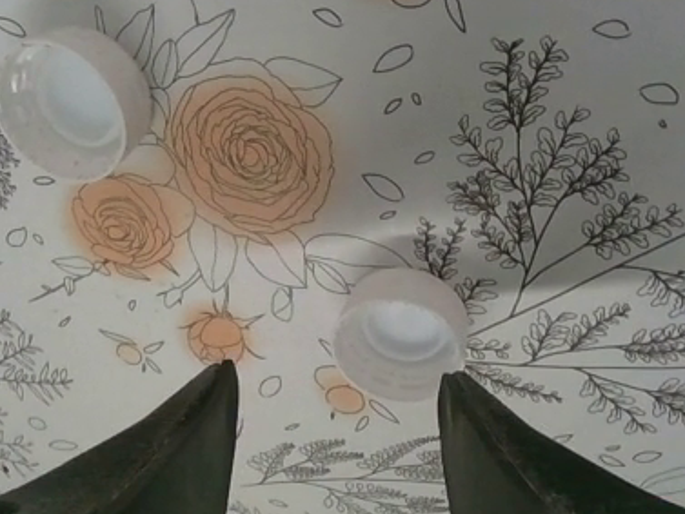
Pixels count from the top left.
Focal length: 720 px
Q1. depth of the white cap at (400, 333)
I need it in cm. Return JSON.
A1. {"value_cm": 16.8}

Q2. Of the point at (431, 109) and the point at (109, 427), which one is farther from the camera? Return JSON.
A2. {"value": "point at (109, 427)"}

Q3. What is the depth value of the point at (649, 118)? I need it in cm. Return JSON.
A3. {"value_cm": 13.5}

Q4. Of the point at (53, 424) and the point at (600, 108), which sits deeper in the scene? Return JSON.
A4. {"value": "point at (53, 424)"}

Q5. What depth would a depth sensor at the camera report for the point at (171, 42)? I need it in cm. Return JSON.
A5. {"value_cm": 15.0}

